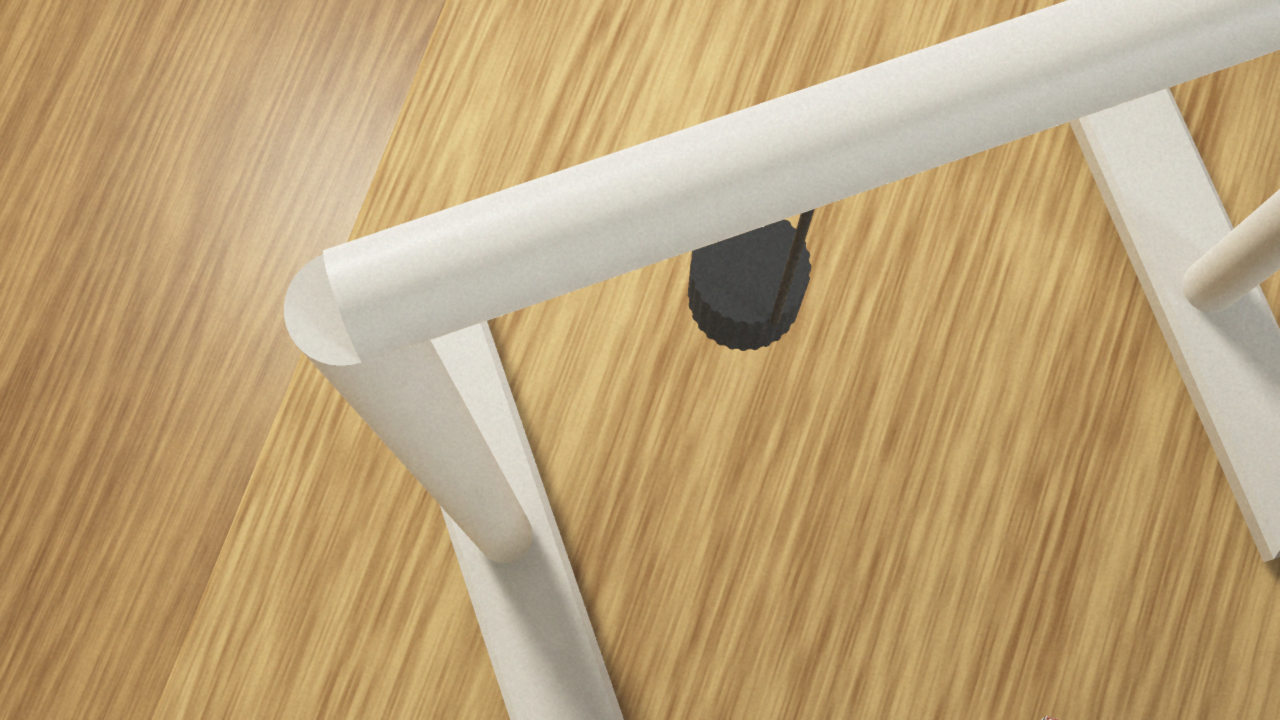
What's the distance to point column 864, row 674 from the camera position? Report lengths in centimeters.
46.7 centimeters.
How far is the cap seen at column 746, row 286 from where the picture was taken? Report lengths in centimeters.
31.9 centimeters.
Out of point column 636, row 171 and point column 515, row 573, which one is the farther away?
Point column 515, row 573.
